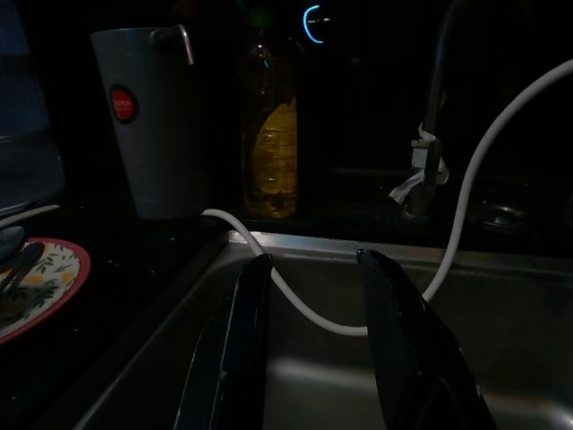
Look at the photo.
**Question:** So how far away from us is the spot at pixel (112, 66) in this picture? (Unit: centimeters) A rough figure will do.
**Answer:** Approx. 42 cm.

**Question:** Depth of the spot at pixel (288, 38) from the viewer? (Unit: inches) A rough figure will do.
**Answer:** Approx. 18 in.

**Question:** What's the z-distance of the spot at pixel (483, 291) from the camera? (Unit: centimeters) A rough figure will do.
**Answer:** Approx. 40 cm.

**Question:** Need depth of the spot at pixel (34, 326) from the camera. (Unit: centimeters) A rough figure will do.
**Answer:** Approx. 28 cm.

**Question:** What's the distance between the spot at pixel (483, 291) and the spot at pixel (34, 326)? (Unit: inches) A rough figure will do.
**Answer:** Approx. 17 in.

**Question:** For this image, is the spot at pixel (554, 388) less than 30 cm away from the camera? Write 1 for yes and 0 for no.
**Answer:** 0

